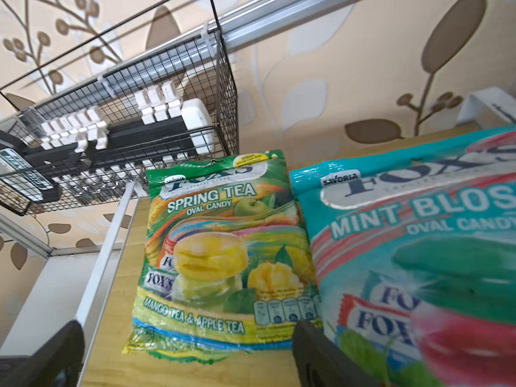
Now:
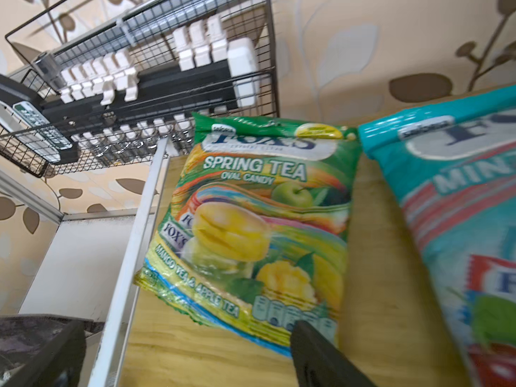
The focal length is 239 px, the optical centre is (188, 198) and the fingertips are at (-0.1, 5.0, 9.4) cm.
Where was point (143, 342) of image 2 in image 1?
[96, 381]
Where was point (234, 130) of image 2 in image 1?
[184, 177]
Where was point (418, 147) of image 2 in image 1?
[326, 196]
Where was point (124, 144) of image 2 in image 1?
[100, 185]
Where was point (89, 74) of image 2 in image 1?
[65, 126]
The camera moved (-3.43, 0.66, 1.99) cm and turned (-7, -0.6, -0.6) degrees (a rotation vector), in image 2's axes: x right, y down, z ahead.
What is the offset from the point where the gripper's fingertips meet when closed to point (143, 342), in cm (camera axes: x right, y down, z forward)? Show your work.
In image 1: (96, 381)
Lens distortion: small
Without the rotation = (96, 381) rotated by (7, 0.6, 0.6) degrees = (104, 337)
Parallax in x = 104 - 143 = -39 px
Pixels from centre = 104 - 188 = -84 px
Depth = (focal length · move right - pixels from centre · move ahead) / parallax = (239 · (-3.43) - (-84) · 1.99) / (-39) = (-819.77 - (-167.16)) / (-39) = -652.61 / (-39) = 16.7 cm
Right of the camera ≈ -3.2 cm
Down from the camera ≈ 9.5 cm
Offset = (right, down, depth) - fingertips = (-3.2, 9.5, 16.7) - (-0.1, 5.0, 9.4) = (-3.1, 4.5, 7.3) cm
Between the fingers? no
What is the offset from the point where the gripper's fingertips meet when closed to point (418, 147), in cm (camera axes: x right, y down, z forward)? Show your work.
In image 1: (326, 196)
Lens distortion: small
Without the rotation = (326, 196) rotated by (7, 0.6, 0.6) degrees = (331, 168)
Parallax in x = 331 - 418 = -87 px
Pixels from centre = 331 - 188 = 143 px
Depth = (focal length · move right - pixels from centre · move ahead) / parallax = (239 · (-3.43) - 143 · 1.99) / (-87) = (-819.77 - 284.57) / (-87) = -1104.34 / (-87) = 12.7 cm
Right of the camera ≈ 12.2 cm
Down from the camera ≈ -2.5 cm
Offset = (right, down, depth) - fingertips = (12.2, -2.5, 12.7) - (-0.1, 5.0, 9.4) = (12.3, -7.5, 3.3) cm
Between the fingers? no
